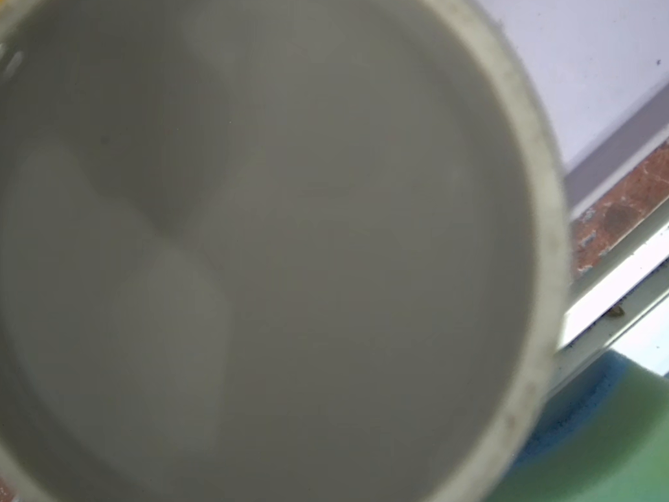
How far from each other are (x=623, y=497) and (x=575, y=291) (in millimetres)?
59

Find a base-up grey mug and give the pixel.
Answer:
(243,245)

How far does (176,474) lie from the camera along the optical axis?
0.064 meters

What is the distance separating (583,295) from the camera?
7.11 inches

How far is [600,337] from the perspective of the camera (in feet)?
0.605

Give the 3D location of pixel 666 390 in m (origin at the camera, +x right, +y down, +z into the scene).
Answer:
(0.095, 0.037, 0.158)

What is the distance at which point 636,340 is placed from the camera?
0.186 metres

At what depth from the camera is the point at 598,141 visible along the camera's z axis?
16.6 cm

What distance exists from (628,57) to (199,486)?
6.94 inches

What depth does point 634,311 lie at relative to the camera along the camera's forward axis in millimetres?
183

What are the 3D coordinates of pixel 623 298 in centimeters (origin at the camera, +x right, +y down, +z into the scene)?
(9.9, 1.4, 18.2)

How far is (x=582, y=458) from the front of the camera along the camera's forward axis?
0.548ft

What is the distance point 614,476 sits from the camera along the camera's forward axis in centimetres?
15.7
